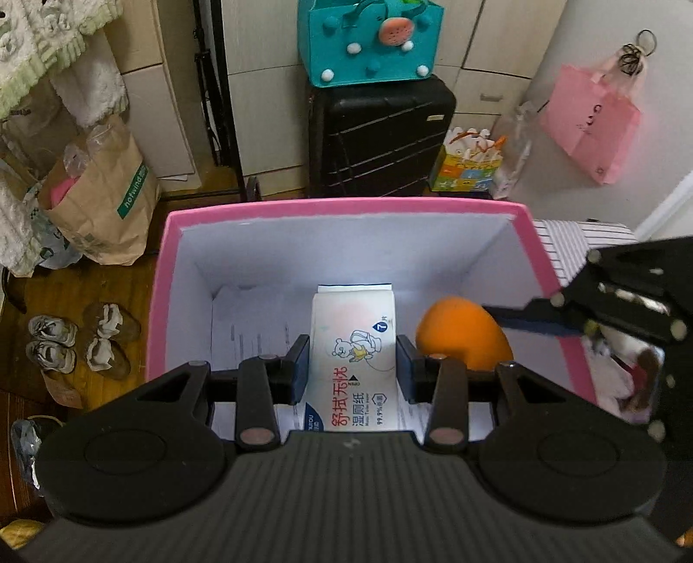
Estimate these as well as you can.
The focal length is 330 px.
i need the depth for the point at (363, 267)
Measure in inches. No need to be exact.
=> 8
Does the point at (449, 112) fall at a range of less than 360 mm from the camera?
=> Nope
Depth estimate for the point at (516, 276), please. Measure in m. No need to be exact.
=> 0.18
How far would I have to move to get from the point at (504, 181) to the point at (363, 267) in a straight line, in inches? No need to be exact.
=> 45
